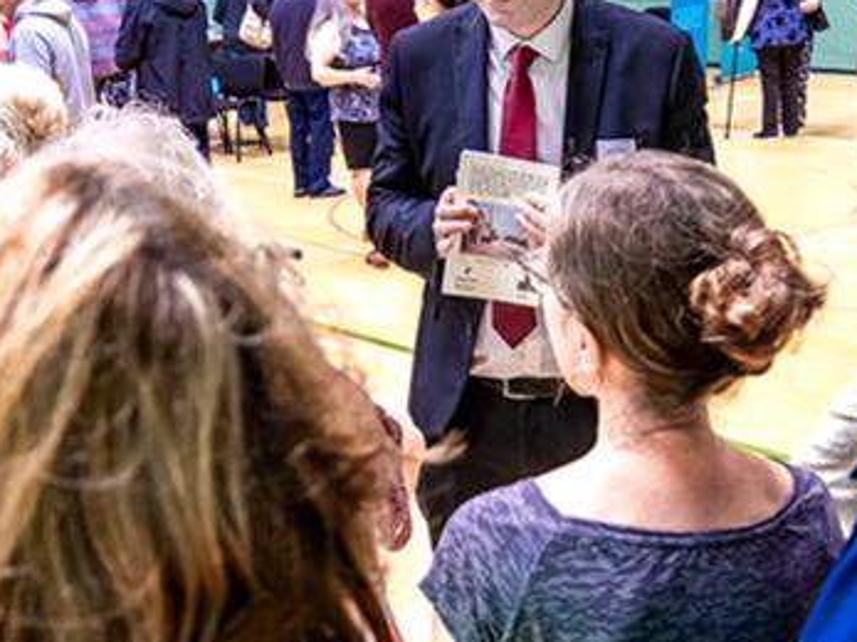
**Question:** In the real world, how long is the printed booklet at (495, 228) (feet)?
**Answer:** 0.7

**Question:** What depth would a depth sensor at the camera report for the red patterned tie at (517, 149) (feet)?
**Answer:** 7.3

